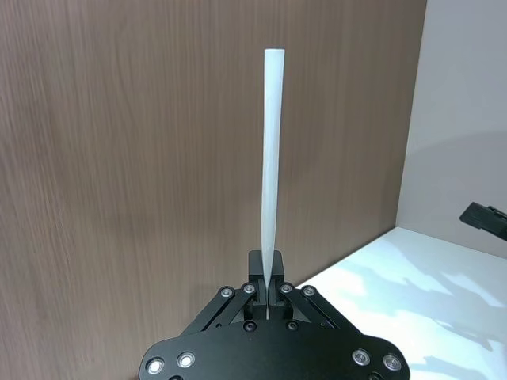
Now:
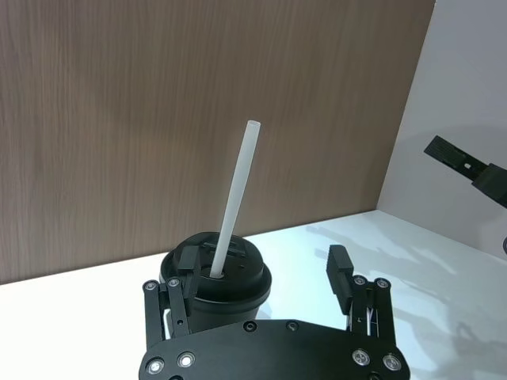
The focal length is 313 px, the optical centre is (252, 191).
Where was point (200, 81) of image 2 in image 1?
[201, 167]
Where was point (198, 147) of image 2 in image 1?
[209, 233]
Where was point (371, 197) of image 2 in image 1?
[389, 214]
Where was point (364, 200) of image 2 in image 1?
[383, 219]
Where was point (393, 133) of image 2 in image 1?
[402, 147]
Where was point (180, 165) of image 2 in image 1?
[193, 257]
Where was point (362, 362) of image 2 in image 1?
on the gripper
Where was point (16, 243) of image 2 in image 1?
out of view
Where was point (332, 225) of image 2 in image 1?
[356, 259]
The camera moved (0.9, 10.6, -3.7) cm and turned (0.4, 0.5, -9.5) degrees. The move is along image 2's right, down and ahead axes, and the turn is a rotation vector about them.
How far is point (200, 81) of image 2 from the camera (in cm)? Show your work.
Same point in image 1: (201, 167)
Lens distortion: small
Without the rotation = (201, 167) rotated by (-0.4, -0.5, 9.5) degrees = (203, 161)
Parallax in y = 161 − 81 = 80 px
Pixels from centre = 161 − 191 = -30 px
Depth = (focal length × move down − pixels from centre × move ahead) ÷ parallax = (313 × 10.6 − (-30) × (-3.7)) ÷ 80 = (3317.8 − 111) ÷ 80 = 3206.8 ÷ 80 = 40.1 cm
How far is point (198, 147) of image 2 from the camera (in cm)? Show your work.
Same point in image 1: (209, 233)
Lens distortion: small
Without the rotation = (209, 233) rotated by (-0.4, -0.5, 9.5) degrees = (200, 227)
Parallax in y = 227 − 147 = 80 px
Pixels from centre = 227 − 191 = 36 px
Depth = (focal length × move down − pixels from centre × move ahead) ÷ parallax = (313 × 10.6 − 36 × (-3.7)) ÷ 80 = (3317.8 − (-133.2)) ÷ 80 = 3451 ÷ 80 = 43.1 cm
